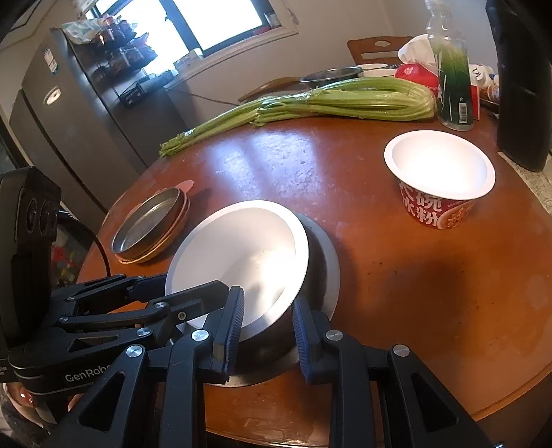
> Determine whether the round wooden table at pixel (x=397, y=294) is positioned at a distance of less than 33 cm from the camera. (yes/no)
Yes.
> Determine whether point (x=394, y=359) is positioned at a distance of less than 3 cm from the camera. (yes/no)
No.
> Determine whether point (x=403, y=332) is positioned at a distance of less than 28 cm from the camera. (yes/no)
Yes.
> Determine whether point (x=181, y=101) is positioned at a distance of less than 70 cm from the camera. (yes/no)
No.
